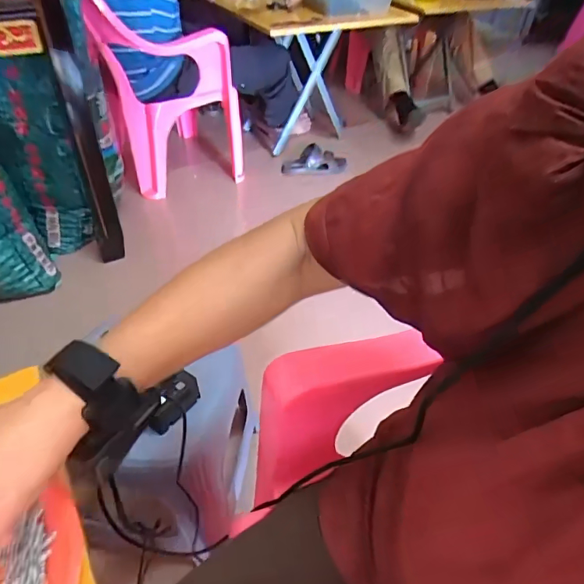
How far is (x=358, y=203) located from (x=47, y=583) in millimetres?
325

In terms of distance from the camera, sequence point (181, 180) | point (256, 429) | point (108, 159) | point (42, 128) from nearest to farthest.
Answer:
point (256, 429)
point (42, 128)
point (108, 159)
point (181, 180)

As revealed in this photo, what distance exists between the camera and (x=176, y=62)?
4.328 feet

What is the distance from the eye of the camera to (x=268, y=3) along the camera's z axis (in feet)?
5.058

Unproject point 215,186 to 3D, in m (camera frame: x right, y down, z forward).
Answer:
(-0.288, -0.400, 1.707)

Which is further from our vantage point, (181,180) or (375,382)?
(181,180)

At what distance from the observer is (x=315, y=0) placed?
5.103 feet

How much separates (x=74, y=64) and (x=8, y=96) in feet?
0.577

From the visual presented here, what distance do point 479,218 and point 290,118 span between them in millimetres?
1766

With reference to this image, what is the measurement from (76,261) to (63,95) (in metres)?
0.432

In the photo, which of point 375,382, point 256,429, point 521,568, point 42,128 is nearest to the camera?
point 521,568

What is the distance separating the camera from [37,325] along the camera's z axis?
4.258 feet

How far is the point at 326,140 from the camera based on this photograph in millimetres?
1848

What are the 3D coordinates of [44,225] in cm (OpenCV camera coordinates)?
(-70.2, -18.9, 127.9)

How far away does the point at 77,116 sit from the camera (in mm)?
1124

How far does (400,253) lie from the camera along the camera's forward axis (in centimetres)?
28.9

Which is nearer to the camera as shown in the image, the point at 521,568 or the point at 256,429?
the point at 521,568

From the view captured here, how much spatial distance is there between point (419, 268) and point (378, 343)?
219 millimetres

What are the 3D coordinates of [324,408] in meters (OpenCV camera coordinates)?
(0.033, 0.120, 0.466)

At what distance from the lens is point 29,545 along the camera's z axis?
0.314 meters

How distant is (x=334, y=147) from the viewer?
1.874 meters

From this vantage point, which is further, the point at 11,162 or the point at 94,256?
the point at 94,256

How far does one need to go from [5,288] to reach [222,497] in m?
0.815
